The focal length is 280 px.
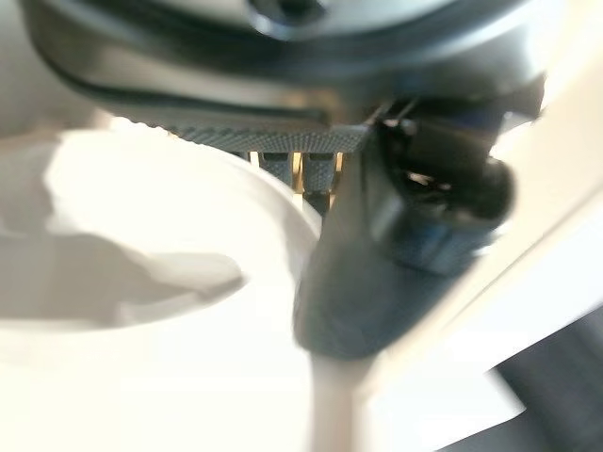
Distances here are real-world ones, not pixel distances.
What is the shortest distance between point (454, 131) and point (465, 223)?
17mm

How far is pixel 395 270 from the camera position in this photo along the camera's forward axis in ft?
0.20

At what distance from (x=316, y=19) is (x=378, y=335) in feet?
0.24

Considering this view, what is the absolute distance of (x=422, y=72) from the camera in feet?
0.15

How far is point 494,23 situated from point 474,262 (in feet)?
0.13

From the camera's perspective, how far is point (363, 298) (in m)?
0.07

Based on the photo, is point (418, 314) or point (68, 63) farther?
point (418, 314)

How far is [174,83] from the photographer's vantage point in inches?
2.05

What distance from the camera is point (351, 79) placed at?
0.05 m

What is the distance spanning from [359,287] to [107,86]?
0.07 m

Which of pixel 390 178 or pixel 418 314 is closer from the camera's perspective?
pixel 390 178

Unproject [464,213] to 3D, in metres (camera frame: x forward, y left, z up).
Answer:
(0.051, -0.027, 0.004)

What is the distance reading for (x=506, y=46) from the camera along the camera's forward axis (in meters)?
0.04

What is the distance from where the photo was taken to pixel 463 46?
43 millimetres

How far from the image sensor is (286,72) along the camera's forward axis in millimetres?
48

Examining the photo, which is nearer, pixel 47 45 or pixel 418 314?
pixel 47 45

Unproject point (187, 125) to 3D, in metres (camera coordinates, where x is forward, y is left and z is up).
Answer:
(0.061, 0.027, 0.024)

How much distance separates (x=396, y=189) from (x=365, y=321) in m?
0.04

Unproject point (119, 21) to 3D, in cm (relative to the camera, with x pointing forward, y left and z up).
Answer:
(4.3, 2.9, 3.3)

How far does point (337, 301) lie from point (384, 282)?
0.70 inches

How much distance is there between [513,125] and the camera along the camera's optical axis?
0.05m
